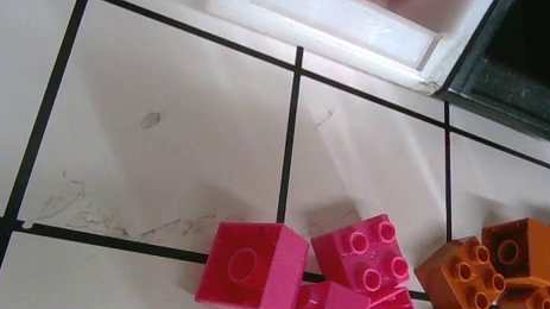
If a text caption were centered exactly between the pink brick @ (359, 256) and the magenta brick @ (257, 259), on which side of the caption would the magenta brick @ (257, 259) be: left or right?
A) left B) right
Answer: A) left
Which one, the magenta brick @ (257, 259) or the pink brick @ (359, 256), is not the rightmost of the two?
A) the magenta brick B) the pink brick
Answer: A) the magenta brick
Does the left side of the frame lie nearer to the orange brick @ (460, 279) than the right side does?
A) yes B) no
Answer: B) no
